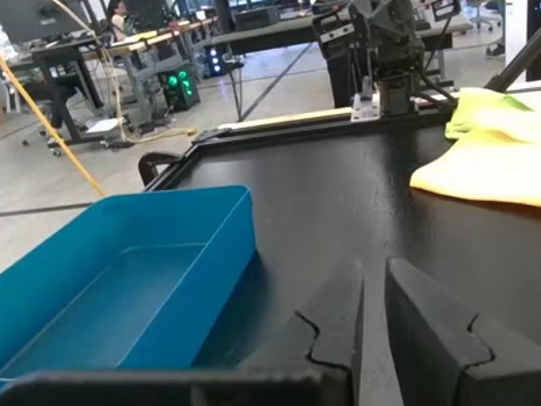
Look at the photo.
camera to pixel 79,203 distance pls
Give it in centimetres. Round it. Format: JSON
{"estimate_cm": 319}
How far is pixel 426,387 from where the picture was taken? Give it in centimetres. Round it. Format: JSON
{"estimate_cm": 7}
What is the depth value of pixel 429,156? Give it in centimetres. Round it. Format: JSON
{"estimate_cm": 58}
